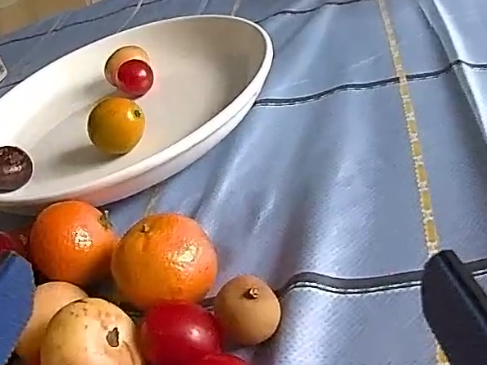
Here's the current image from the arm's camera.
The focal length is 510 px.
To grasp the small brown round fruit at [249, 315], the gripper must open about 2.5 centimetres.
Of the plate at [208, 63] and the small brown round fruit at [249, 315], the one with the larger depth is the plate.
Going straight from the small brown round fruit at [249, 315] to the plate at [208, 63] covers 26.6 centimetres.
